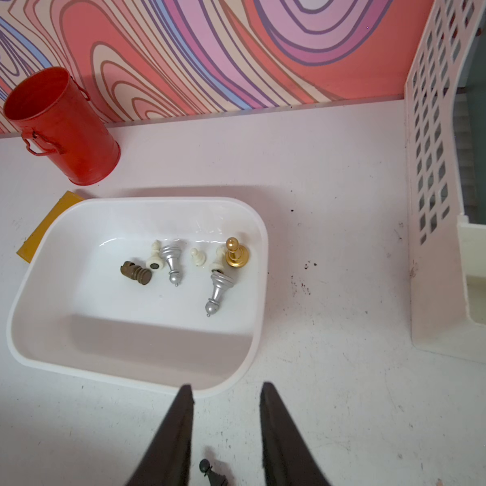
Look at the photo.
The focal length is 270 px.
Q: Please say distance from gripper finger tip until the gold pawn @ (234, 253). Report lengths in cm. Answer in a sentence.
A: The gold pawn @ (234, 253) is located 20.5 centimeters from the end effector's fingertips.
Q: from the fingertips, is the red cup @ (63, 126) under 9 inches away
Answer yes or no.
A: no
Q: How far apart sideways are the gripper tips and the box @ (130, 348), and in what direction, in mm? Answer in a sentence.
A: For the fingers to line up with the box @ (130, 348), the hand should shift 106 millimeters left.
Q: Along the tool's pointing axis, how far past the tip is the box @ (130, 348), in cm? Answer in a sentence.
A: The box @ (130, 348) lies ahead of the gripper tips, along the gripper axis, by 15.0 centimeters.
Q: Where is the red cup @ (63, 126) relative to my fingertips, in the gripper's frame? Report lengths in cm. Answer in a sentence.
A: The hand-frame displacement from the fingertips to the red cup @ (63, 126) is 21.4 centimeters left, 5.5 centimeters up and 31.0 centimeters forward.
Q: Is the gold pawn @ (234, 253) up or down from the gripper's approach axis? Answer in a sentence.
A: For pointing at the gold pawn @ (234, 253), the required vertical shift in the gripper frame is down.
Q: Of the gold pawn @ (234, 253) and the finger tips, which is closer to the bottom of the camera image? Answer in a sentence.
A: The finger tips are closer to the bottom edge than the gold pawn @ (234, 253).
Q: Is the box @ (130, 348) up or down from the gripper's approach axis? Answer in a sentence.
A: In the gripper frame, pointing straight at the box @ (130, 348) requires the gripper to move down.
